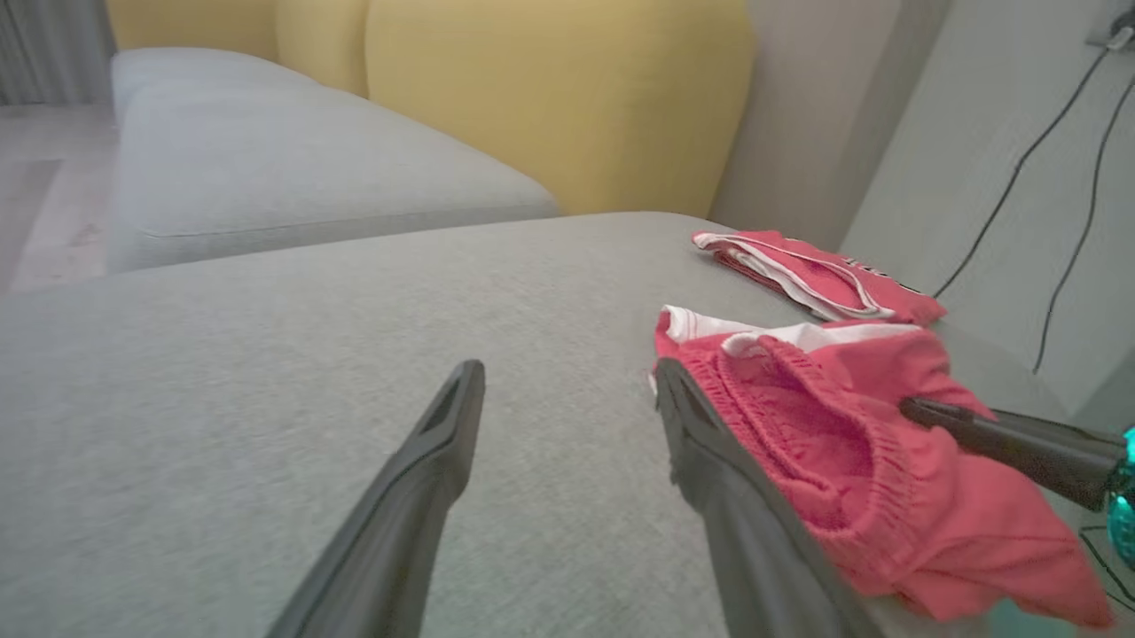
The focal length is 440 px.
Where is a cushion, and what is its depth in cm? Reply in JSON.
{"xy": [218, 384], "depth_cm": 17.6}
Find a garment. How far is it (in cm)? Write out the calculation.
Pixel: (825, 280)
Edge pixels: (692, 236), (931, 322)
Span in pixels = √((931 - 692)² + (322 - 236)²) = 254 px
True span ≈ 21.8 cm
Distance from the camera = focal length × true span / span in pixels = 440 × 21.8 / 254 = 37.8 cm
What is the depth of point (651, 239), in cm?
44.0
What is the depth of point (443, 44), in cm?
95.7
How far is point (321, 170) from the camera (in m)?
0.53
